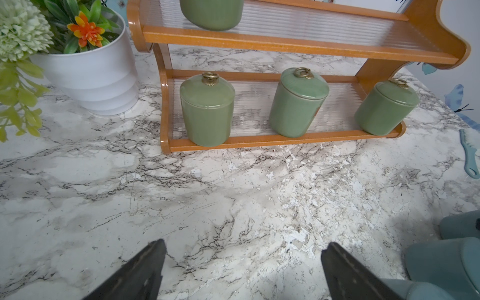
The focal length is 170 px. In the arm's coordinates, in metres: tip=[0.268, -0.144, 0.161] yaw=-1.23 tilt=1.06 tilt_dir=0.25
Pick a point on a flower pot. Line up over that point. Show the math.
Flower pot: pixel (95, 75)
Spot straight below the gripper: (223, 262)
Gap right in the image: about -0.191 m
Gap up in the image: about 0.196 m
Image right, in the arm's axes = (cos(yaw), sin(yaw)) = (cos(-1.23), sin(-1.23)) = (0.334, -0.942)
Image up, in the arm's axes = (-sin(yaw), cos(yaw)) = (0.942, 0.334)
Move = gap right * image right + gap up * image up = -0.191 * (0.334, -0.942) + 0.196 * (0.942, 0.334) = (0.121, 0.245) m
New position = tip + move = (0.268, -0.144) + (0.121, 0.245) = (0.389, 0.101) m
Length of the move = sqrt(0.121^2 + 0.245^2) = 0.273 m
Lined up already (within 0.02 m)? 0.273 >= 0.02, so no
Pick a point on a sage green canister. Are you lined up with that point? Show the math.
Sage green canister: pixel (207, 93)
Spot straight below the gripper: (223, 262)
Gap right in the image: about -0.039 m
Gap up in the image: about 0.170 m
Image right, in the arm's axes = (cos(yaw), sin(yaw)) = (cos(-1.23), sin(-1.23)) = (0.334, -0.942)
Image up, in the arm's axes = (-sin(yaw), cos(yaw)) = (0.942, 0.334)
Move = gap right * image right + gap up * image up = -0.039 * (0.334, -0.942) + 0.170 * (0.942, 0.334) = (0.147, 0.094) m
New position = tip + move = (0.268, -0.144) + (0.147, 0.094) = (0.415, -0.050) m
Length of the move = sqrt(0.147^2 + 0.094^2) = 0.174 m
Lined up (within 0.02 m)? 0.174 >= 0.02, so no
